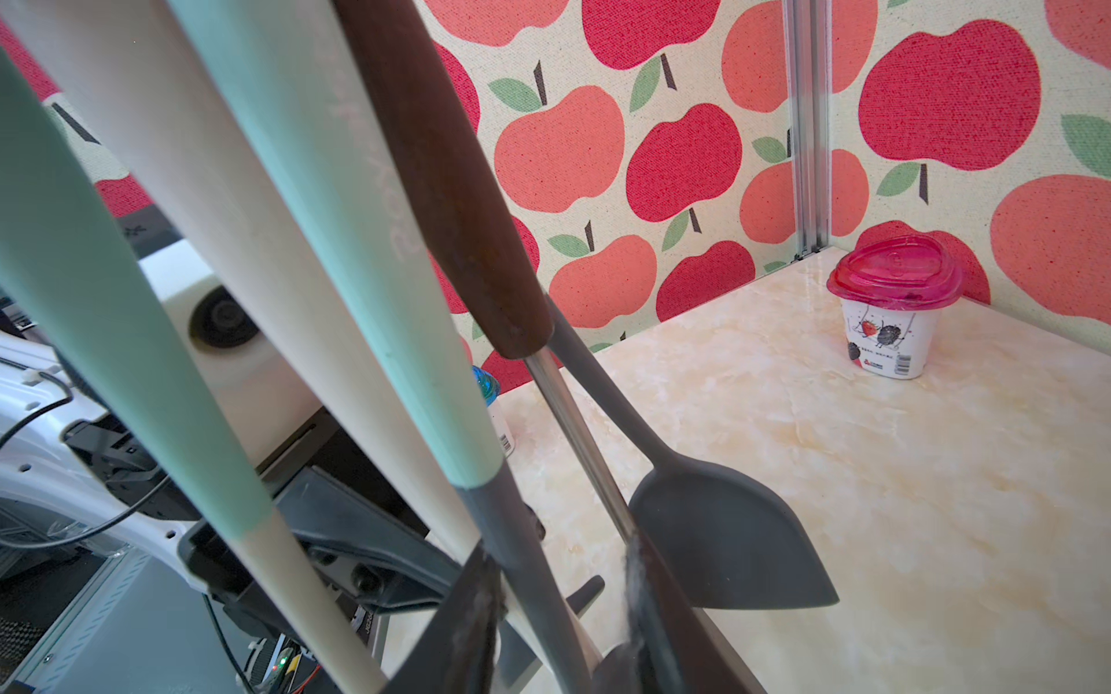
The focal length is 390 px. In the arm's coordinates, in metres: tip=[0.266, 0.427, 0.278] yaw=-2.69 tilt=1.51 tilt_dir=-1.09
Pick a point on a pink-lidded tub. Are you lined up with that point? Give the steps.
Pink-lidded tub: pixel (897, 280)
Going straight down, the gripper lands at: (560, 556)
Offset right in the image ≈ 0.269 m
Offset up in the image ≈ 0.268 m
Image right, in the arm's axes = (cos(yaw), sin(yaw)) = (cos(-2.69), sin(-2.69)) = (-0.900, -0.436)
Image up, in the arm's axes = (-sin(yaw), cos(yaw)) = (0.436, -0.900)
Move = offset right × image right + offset up × image up = 0.269 × (-0.900, -0.436) + 0.268 × (0.436, -0.900) = (-0.125, -0.358) m
New position = tip + move = (0.266, 0.427) + (-0.125, -0.358) = (0.141, 0.069) m
Distance to move = √((-0.125)² + (-0.358)²) = 0.379 m
Lined up (within 0.02 m)? 0.379 ≥ 0.02, so no
